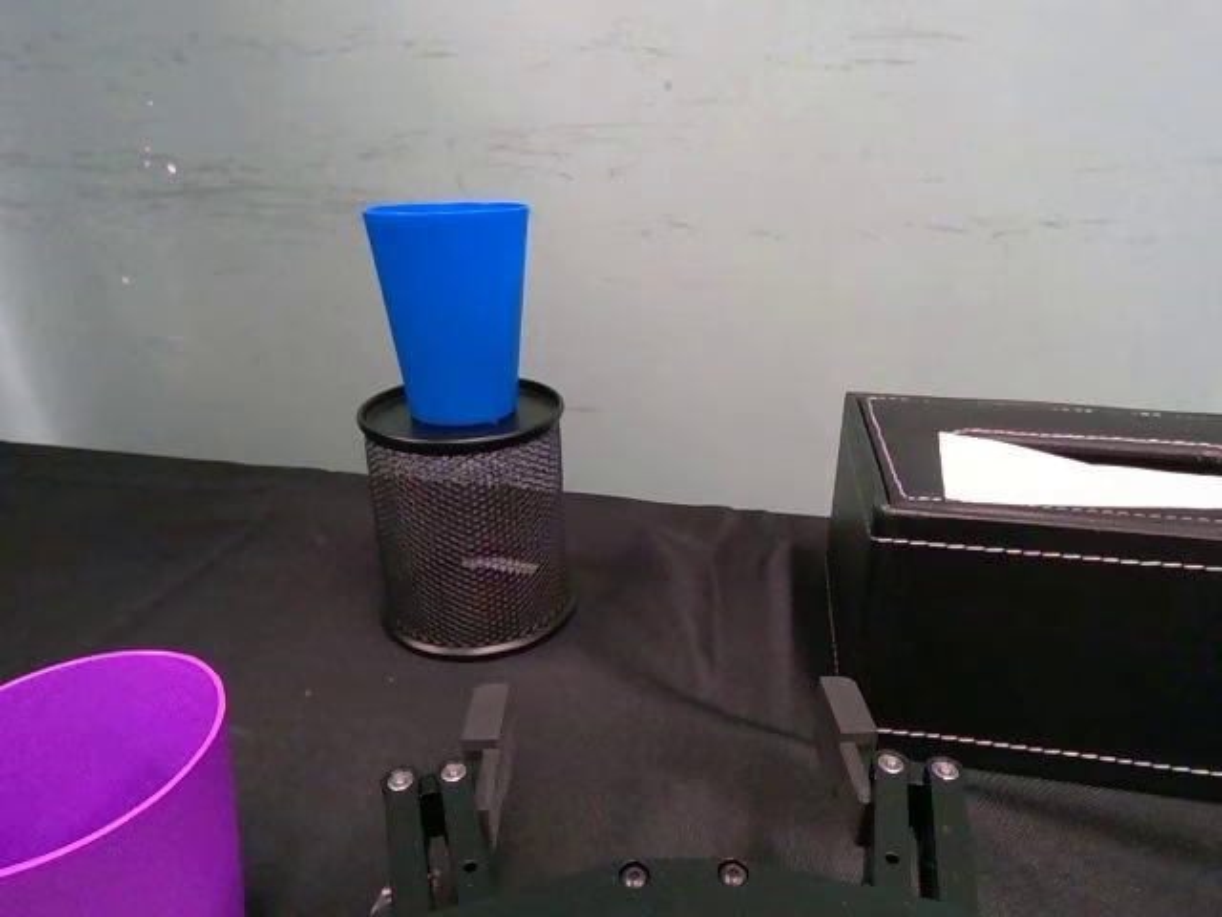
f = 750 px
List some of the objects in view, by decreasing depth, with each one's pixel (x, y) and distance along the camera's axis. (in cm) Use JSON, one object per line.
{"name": "black mesh pen holder", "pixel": [468, 522], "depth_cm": 28.7}
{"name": "blue cup", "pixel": [451, 276], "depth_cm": 26.8}
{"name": "white tissue", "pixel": [972, 469], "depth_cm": 24.9}
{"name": "black tissue box", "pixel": [1054, 642], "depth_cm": 23.1}
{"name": "purple cup", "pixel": [117, 789], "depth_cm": 19.0}

